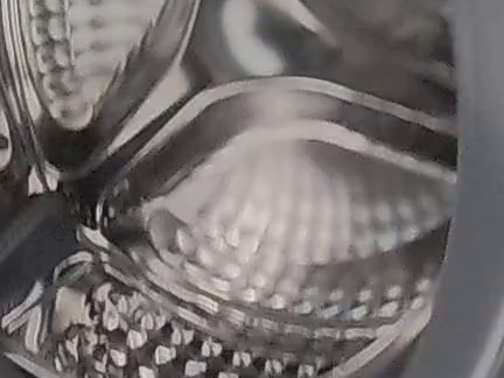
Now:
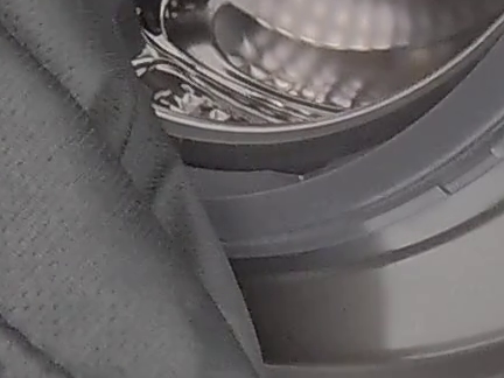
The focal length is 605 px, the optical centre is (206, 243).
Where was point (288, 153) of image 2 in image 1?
out of view
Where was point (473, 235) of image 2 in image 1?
out of view
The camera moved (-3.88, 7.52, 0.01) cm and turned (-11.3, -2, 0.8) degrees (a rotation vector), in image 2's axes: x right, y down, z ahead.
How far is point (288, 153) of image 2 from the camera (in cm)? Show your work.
In image 1: out of view, so can't triangulate
Depth ≈ 26.2 cm
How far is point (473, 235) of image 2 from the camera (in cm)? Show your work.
In image 1: out of view, so can't triangulate
Depth ≈ 18.0 cm
